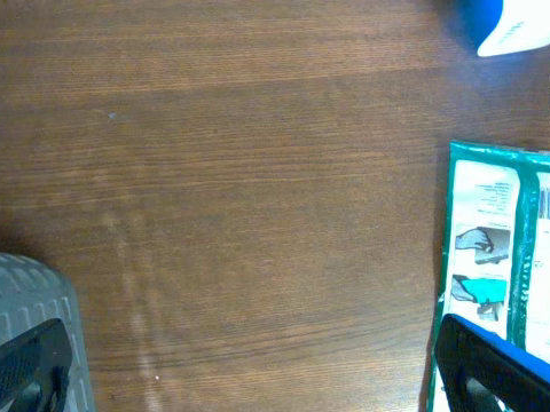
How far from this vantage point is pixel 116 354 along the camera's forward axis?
1.110 ft

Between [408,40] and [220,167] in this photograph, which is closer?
[220,167]

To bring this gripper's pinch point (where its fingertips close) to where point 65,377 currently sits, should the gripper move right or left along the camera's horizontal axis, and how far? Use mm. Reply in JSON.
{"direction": "left", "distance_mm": 47}

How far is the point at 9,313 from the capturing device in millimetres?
209

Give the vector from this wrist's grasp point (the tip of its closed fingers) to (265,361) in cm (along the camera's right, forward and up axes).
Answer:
(-0.4, 25.4, -11.2)

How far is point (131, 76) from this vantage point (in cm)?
36.7

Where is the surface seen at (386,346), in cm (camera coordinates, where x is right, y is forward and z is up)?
(10.6, 36.0, -13.4)

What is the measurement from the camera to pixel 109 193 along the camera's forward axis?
353 millimetres

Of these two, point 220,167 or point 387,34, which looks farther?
point 387,34

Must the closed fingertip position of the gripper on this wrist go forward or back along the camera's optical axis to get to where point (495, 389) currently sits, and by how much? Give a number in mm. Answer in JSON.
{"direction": "back", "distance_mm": 19}

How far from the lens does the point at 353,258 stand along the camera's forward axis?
36.6 centimetres

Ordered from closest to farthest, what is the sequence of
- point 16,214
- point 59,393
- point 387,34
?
point 59,393 < point 16,214 < point 387,34

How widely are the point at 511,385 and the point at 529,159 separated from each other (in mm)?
378

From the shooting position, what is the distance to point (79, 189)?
351mm

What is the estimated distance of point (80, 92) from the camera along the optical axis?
361 mm

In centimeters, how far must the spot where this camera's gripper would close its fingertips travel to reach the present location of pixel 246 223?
26.7

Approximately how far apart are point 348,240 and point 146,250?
196 millimetres

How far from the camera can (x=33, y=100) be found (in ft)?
1.17

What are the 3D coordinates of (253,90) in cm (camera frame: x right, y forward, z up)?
(-2.2, 37.6, 11.6)

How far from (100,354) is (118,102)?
24.4 centimetres

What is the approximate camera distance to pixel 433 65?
394 millimetres

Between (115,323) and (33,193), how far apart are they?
0.15m

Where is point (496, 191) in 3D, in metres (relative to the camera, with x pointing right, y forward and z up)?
(0.213, 0.368, 0.014)

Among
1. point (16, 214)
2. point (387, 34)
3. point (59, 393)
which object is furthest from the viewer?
point (387, 34)

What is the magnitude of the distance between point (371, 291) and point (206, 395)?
7.25 inches

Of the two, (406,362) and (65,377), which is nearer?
(65,377)

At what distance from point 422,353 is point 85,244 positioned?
13.36 inches
